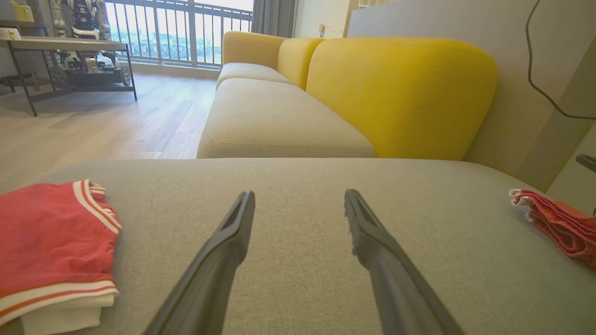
Q: Which of the point at [187, 119] and the point at [118, 64] is at the greater distance from the camera?
A: point at [118, 64]
Q: distance from camera to the point at [537, 258], in feet? Round it. Leave out the unit.
A: 1
Q: I'd like the distance from the camera to the point at [102, 115]. Use feet. Round it. Leave out the unit.
A: 5
Q: How far away does the point at [187, 76] sit from the point where this was shot, in feet? Round it. Leave out the unit.
A: 11
Q: Estimate the camera's range to the point at [78, 105]. Use feet. Round it. Leave out the unit.
A: 6
Q: Distance of the point at [135, 164] from camera < 0.86 ft?
A: no
